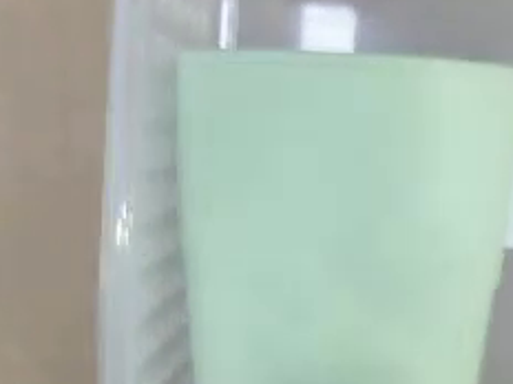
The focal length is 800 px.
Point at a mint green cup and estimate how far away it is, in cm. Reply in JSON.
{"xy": [343, 376], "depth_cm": 16.9}
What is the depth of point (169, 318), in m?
0.19
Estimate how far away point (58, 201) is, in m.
0.26
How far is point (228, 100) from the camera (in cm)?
15.6
